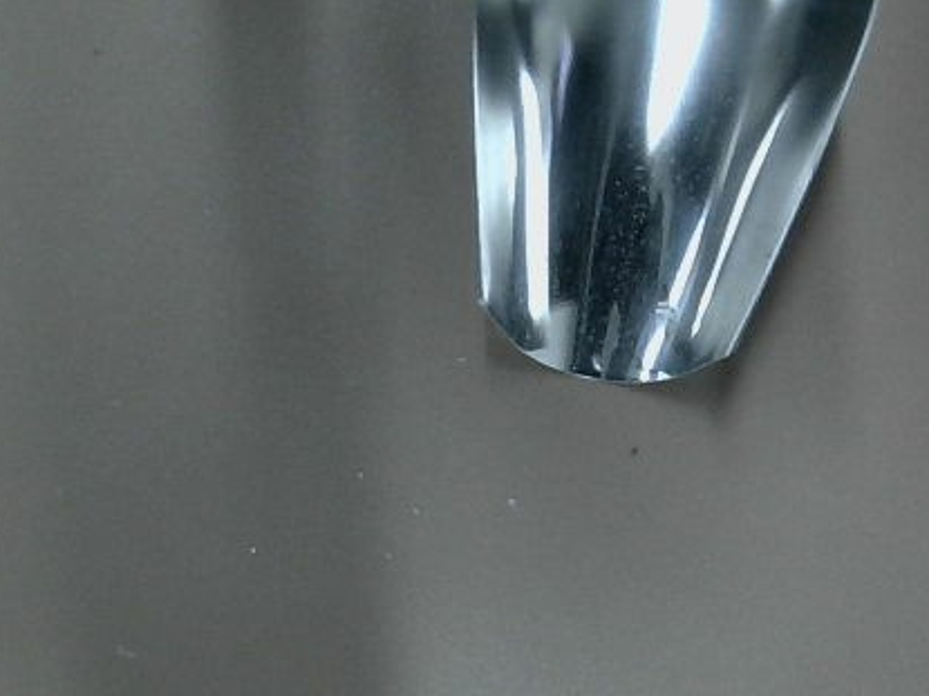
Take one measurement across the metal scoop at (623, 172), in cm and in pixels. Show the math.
Real size ≈ 8.8 cm
Endpoints: (477, 172), (813, 172)
Size in the image = 813 − 477 = 336 px
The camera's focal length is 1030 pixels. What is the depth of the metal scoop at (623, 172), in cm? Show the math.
Distance from the camera = focal length × real size / size in the image = 1030 × 8.8 / 336 = 27.0 cm
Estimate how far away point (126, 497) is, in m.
0.30
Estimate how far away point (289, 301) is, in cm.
29.2
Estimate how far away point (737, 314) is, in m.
0.28
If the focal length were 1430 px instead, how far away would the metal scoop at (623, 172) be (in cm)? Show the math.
Distance from the camera = focal length × real size / size in the image = 1430 × 8.8 / 336 = 37.5 cm
